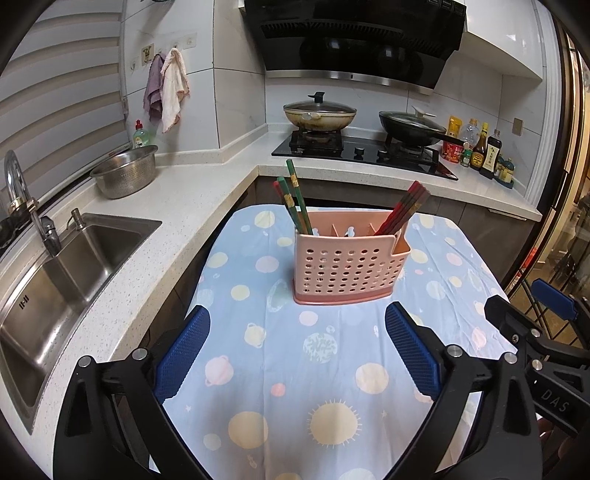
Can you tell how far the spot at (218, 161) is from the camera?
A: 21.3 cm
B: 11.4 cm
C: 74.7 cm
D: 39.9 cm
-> C
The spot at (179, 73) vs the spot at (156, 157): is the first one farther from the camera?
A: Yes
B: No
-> B
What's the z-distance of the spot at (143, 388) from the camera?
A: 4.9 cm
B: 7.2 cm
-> A
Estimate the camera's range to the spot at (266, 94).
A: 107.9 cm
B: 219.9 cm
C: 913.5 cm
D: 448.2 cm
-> A
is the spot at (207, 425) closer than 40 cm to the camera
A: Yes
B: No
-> A
